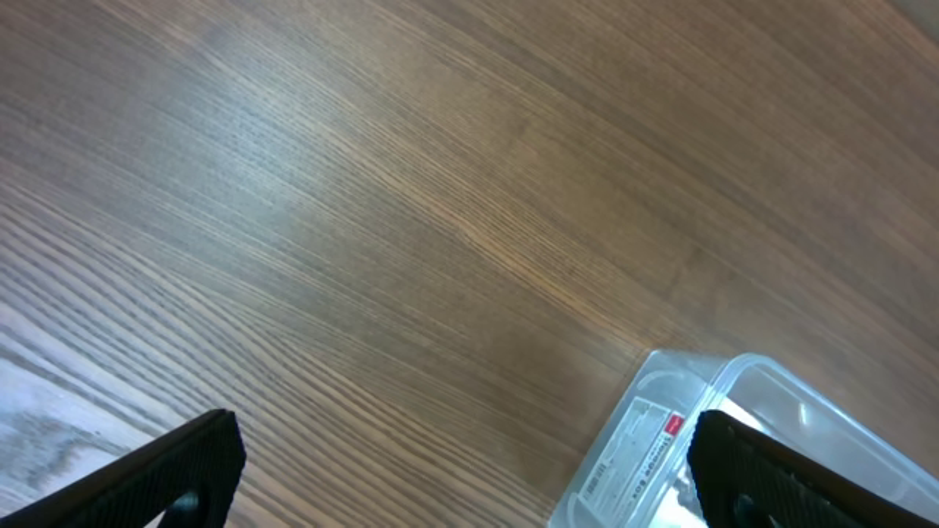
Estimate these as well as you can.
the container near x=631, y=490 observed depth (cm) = 27
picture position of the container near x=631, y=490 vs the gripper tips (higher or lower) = lower
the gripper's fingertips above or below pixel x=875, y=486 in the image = above
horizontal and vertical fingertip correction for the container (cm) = right 9 and down 16
